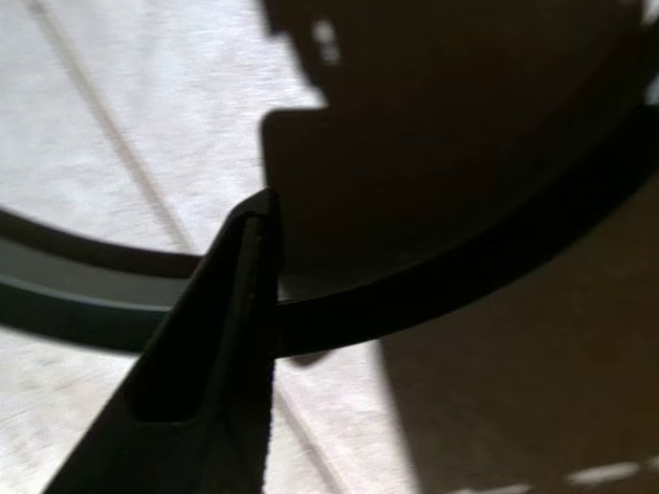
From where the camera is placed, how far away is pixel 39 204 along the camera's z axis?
16.2cm

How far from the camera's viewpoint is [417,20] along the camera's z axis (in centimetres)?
13.8

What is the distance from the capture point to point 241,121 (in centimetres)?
15.0

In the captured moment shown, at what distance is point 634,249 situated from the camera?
5.90 inches

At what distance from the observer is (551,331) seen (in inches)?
6.33

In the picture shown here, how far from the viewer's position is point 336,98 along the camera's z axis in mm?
147

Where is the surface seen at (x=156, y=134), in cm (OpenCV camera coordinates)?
(-3.7, -2.5, 15.3)

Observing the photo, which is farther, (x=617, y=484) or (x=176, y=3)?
(x=617, y=484)

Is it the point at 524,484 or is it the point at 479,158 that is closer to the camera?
the point at 479,158

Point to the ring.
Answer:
(434, 298)

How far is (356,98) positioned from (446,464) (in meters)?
0.100

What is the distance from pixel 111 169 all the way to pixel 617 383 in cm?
13.2

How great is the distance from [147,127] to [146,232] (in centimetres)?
2.5

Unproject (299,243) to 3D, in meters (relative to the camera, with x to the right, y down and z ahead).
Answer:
(-0.006, -0.001, 0.159)

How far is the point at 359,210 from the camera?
155 millimetres

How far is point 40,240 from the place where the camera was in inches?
6.54

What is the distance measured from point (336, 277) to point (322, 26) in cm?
5.5

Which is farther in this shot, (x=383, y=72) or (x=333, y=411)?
(x=333, y=411)
